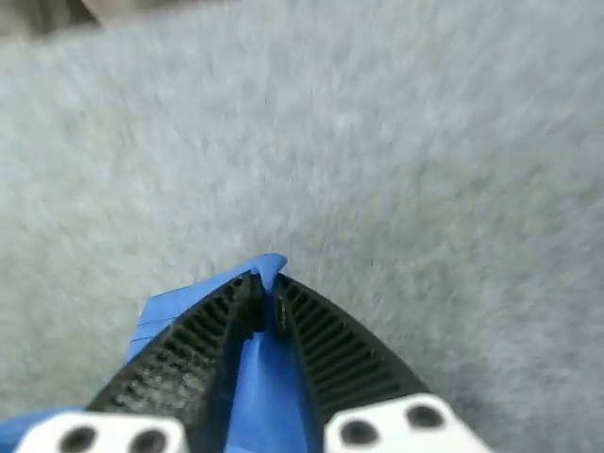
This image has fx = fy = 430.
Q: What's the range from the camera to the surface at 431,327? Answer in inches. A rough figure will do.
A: 9 inches
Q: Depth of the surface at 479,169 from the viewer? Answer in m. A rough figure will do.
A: 0.24 meters
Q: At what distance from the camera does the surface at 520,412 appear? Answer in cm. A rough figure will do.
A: 21 centimeters
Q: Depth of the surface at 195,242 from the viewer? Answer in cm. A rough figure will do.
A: 27 centimeters
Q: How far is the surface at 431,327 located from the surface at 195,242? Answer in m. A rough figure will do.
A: 0.15 meters
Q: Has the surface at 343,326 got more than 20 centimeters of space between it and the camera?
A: no
